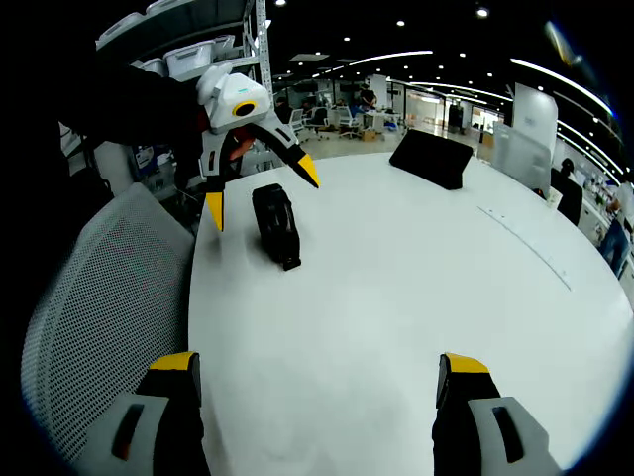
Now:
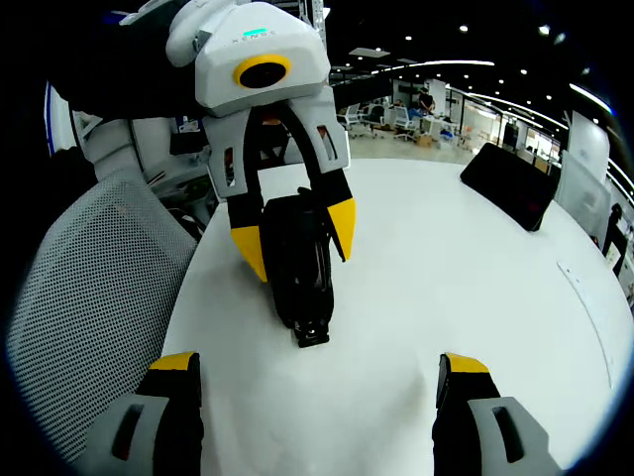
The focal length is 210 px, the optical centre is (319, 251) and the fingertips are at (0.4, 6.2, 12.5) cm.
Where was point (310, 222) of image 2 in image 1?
[279, 194]
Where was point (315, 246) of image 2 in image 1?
[284, 205]
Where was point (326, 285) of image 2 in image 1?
[293, 229]
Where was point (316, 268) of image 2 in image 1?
[286, 216]
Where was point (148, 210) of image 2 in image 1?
[158, 216]
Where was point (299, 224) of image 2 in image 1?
[273, 196]
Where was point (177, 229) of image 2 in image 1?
[179, 232]
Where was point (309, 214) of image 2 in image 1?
[277, 191]
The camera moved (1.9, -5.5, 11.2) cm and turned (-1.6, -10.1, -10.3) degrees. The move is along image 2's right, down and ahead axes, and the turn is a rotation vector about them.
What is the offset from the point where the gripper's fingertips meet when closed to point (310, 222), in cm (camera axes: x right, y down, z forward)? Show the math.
Same point in image 1: (279, 194)
Lens distortion: too large to triangulate
Estimated depth ~ 13.3 cm
Right of the camera = (x - centre x) * depth / focal length = (310 - 319) * 13.3 / 210 = -0.6 cm
Down from the camera = (y - centre y) * depth / focal length = (222 - 251) * 13.3 / 210 = -1.8 cm
From the fingertips = (right, down, depth) - fingertips = (-0.6, -1.8, 13.3) - (0.4, 6.2, 12.5) = (-1.0, -8.0, 0.8) cm
Between the fingers? no
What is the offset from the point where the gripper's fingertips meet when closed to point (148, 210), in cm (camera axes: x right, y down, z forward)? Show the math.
Same point in image 1: (158, 216)
Lens distortion: too large to triangulate
Estimated depth ~ 20.3 cm
Right of the camera ~ -22.3 cm
Down from the camera ~ -5.3 cm
From the fingertips = (right, down, depth) - fingertips = (-22.3, -5.3, 20.3) - (0.4, 6.2, 12.5) = (-22.7, -11.5, 7.8) cm
Between the fingers? no
